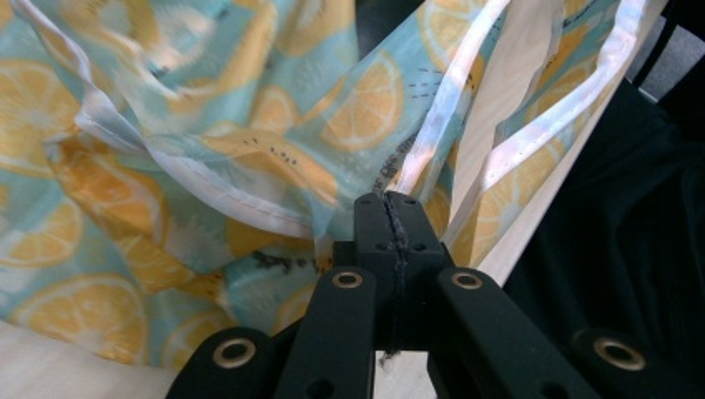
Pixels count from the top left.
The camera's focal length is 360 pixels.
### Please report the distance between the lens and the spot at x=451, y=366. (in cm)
around 7 centimetres

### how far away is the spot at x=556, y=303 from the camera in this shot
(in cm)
around 25 centimetres

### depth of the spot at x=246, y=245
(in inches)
around 5 inches

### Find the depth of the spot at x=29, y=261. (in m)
around 0.13 metres

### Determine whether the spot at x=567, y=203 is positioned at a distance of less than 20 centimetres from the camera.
no

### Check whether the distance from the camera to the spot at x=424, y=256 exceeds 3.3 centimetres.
yes

